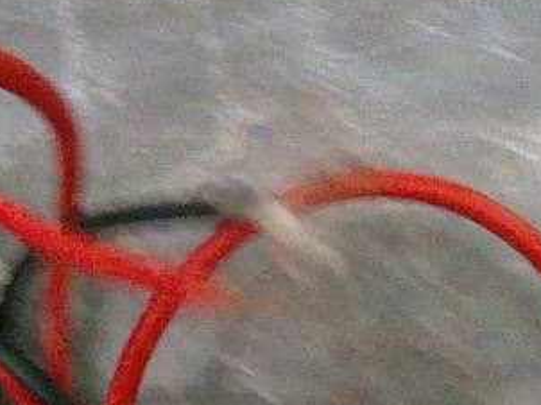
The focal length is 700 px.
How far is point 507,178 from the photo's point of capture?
9.5 cm

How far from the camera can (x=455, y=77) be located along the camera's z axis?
9.8 cm

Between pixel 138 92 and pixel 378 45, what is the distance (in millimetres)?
35

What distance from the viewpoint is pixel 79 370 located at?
0.335ft

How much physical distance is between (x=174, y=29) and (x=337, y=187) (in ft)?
0.111

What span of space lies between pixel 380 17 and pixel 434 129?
18 mm

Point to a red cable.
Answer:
(511, 228)

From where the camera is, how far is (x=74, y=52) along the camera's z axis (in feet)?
0.356

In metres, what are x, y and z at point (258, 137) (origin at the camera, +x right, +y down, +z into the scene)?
(-0.002, -0.009, 0.102)

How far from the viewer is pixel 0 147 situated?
10.9 centimetres

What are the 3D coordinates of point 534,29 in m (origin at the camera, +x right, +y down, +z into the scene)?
(0.035, -0.023, 0.097)

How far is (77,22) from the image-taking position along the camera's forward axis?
0.109 meters

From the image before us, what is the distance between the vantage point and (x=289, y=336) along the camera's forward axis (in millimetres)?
98

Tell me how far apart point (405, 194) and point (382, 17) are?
0.026m

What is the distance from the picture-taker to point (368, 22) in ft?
0.332
